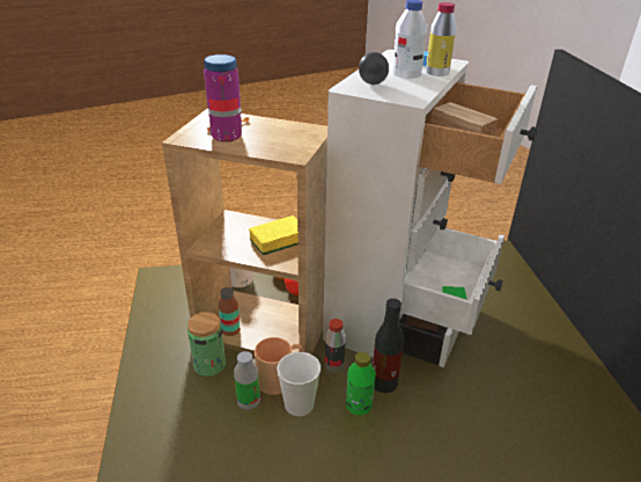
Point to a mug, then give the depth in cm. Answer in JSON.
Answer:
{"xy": [271, 353], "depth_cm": 122.7}

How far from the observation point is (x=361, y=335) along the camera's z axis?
1.268 m

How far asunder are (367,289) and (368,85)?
16.61 inches

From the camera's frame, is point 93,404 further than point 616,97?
Yes

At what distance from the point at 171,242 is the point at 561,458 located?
84.99 inches

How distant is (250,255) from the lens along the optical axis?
117.3cm

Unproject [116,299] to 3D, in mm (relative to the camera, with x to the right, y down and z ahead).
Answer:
(-891, 256, 2430)

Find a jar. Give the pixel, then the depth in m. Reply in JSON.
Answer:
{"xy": [223, 97], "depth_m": 1.001}

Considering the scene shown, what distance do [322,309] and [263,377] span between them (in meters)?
0.229

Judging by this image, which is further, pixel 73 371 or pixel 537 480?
pixel 73 371

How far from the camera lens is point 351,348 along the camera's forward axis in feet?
4.281

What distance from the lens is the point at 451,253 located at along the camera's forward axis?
1.378 meters

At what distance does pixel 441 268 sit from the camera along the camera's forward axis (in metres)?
1.351

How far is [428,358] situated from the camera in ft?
4.097

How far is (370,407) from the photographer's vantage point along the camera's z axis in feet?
3.792

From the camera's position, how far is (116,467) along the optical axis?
1044 mm

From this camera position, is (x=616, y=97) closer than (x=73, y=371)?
Yes

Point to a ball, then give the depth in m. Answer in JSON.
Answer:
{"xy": [374, 68], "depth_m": 0.992}

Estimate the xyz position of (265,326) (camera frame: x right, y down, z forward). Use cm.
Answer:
(-13.4, 20.8, 135.0)

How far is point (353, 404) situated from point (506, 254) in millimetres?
764

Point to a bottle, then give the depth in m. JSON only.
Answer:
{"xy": [334, 345], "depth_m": 1.204}
